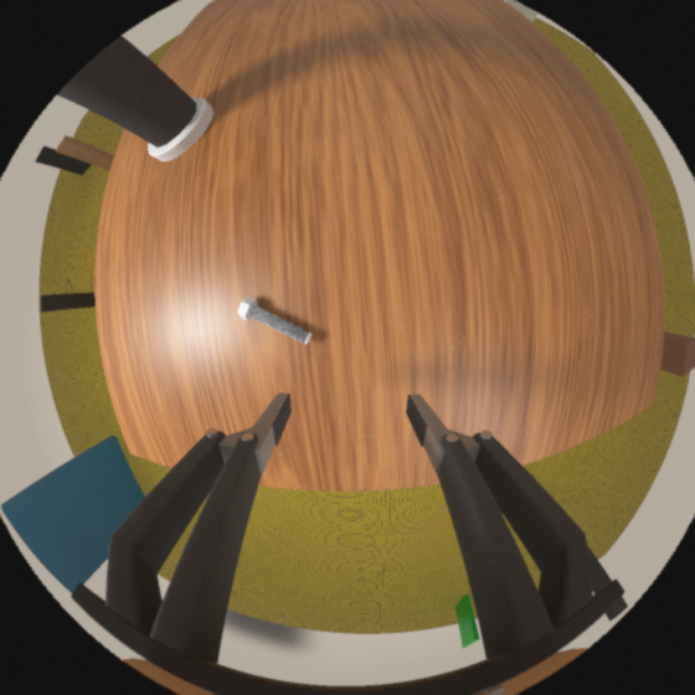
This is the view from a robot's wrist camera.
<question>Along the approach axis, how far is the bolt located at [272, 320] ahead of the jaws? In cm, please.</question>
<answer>about 5.6 cm</answer>
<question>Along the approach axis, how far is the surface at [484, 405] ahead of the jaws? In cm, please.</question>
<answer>about 4.7 cm</answer>
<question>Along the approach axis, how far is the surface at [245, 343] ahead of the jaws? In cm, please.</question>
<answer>about 6.9 cm</answer>
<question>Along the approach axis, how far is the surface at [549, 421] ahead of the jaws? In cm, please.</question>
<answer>about 3.7 cm</answer>
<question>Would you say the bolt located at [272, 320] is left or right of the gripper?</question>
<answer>left</answer>
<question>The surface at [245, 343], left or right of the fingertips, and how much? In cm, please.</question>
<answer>8.5 cm left</answer>
